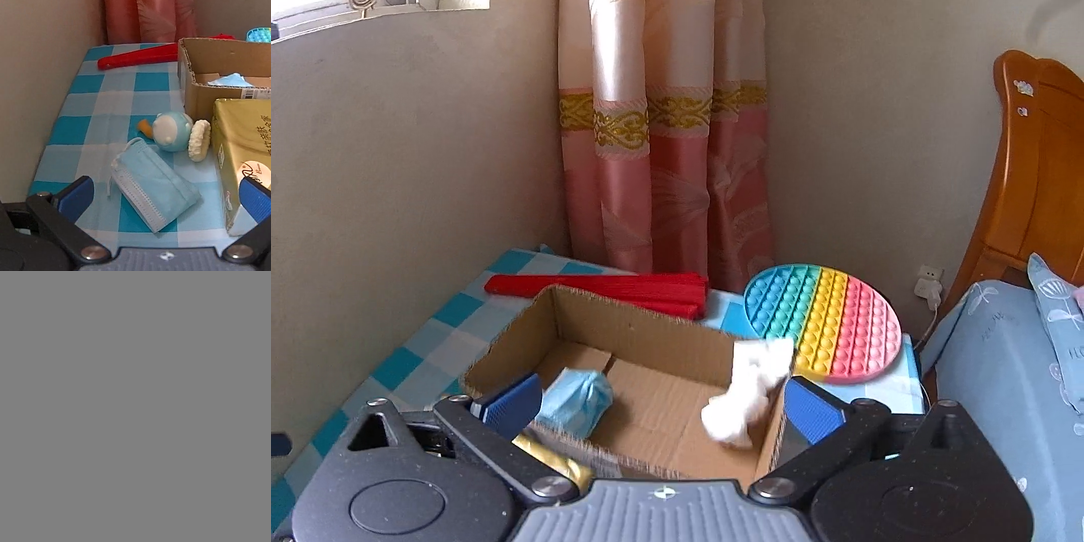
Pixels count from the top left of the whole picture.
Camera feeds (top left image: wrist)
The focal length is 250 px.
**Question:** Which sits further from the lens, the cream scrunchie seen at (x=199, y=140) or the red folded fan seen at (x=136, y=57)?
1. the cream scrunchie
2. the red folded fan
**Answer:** 2

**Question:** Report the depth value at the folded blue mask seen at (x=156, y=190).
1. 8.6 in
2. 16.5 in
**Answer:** 1

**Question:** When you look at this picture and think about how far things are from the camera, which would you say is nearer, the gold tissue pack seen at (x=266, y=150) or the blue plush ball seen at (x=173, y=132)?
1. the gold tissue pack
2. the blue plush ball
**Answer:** 1

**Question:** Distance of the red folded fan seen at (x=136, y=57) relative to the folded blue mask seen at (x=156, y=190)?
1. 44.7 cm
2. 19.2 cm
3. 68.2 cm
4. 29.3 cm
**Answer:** 4

